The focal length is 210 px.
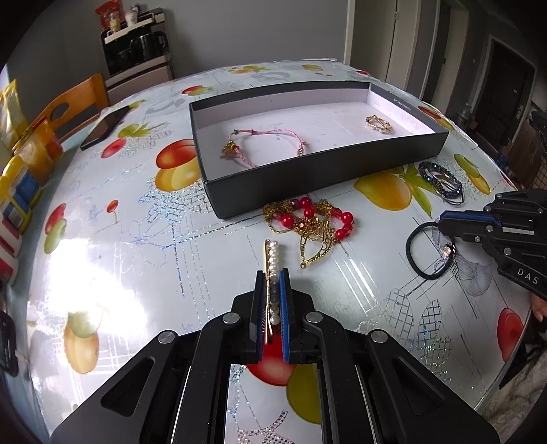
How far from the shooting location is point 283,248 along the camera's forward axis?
0.469 ft

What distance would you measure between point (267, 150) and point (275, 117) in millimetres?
80

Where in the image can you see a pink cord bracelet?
(267, 143)

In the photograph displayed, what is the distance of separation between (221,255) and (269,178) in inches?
2.46

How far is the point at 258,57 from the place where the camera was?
42.49 inches

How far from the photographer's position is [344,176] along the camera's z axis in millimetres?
171

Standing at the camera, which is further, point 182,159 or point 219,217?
point 182,159

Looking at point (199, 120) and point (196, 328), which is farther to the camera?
point (199, 120)

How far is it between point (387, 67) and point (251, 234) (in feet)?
8.524

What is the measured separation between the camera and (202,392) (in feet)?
0.139

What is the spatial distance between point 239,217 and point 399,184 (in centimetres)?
15.6

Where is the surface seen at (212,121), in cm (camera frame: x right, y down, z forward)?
(-8.1, -13.7, 24.3)

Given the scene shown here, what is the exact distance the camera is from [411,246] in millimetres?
140

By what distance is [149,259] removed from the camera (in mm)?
139

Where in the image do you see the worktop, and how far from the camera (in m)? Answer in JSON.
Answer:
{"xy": [120, 239], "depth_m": 0.150}

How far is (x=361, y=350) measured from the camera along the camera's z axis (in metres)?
0.065

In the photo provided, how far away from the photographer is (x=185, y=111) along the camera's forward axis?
0.959ft

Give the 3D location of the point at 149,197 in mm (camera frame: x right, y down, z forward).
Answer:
(-121, -28, 177)

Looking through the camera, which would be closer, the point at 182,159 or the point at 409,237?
the point at 409,237
